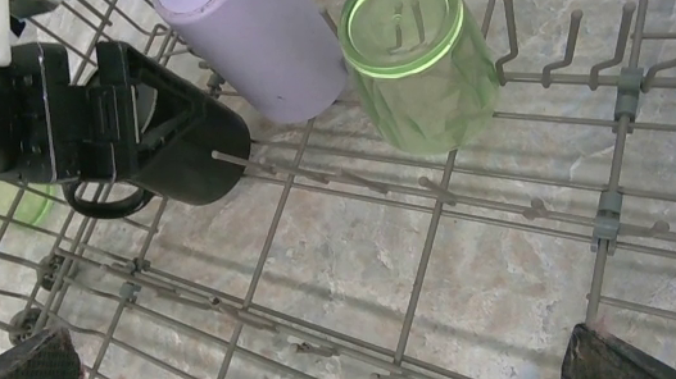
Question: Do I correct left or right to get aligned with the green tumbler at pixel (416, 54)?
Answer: right

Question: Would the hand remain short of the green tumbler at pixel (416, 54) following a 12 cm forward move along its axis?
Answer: yes

